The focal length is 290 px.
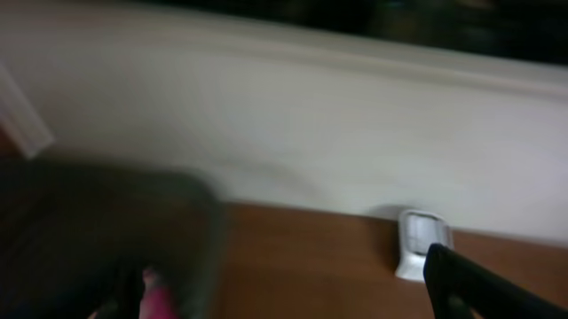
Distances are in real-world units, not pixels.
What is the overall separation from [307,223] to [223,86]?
14.08 inches

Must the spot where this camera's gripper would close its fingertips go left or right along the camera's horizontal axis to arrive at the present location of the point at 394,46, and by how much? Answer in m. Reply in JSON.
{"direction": "right", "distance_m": 0.163}

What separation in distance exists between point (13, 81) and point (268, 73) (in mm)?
447

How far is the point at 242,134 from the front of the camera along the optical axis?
53.4 centimetres

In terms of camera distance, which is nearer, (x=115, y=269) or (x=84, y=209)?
(x=115, y=269)

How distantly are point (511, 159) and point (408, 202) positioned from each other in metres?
0.207

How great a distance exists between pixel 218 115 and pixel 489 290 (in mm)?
483

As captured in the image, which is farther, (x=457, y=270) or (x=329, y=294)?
(x=329, y=294)

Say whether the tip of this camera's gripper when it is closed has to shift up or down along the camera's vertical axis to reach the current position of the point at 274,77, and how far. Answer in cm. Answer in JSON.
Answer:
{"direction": "up", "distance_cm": 16.2}

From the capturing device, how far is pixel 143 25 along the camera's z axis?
0.423m

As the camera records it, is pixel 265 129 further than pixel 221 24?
Yes

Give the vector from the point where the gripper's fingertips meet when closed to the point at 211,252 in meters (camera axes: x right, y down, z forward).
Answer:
(-0.078, 0.065, 0.214)

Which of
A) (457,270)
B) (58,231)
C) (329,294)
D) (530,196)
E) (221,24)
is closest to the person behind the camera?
(457,270)

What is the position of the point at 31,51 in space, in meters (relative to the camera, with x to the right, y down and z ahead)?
(-0.400, -0.171, 0.450)

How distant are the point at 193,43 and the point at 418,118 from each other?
0.377m

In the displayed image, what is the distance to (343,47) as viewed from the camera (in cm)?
41.6

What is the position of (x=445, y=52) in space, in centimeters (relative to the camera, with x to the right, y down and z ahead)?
(24.3, -16.4, 43.5)

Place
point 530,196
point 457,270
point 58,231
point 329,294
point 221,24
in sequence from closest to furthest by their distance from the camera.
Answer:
1. point 457,270
2. point 221,24
3. point 58,231
4. point 329,294
5. point 530,196

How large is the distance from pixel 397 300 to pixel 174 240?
43.1cm

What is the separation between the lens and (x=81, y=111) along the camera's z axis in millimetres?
529

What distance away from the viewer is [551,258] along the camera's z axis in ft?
2.138

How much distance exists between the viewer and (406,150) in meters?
0.534

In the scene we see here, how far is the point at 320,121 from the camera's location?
501 mm

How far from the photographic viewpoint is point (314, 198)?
657 millimetres

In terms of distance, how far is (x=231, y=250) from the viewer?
59.2 centimetres

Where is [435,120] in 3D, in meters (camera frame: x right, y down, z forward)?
(0.252, -0.068, 0.481)

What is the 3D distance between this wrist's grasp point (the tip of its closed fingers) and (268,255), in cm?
52.4
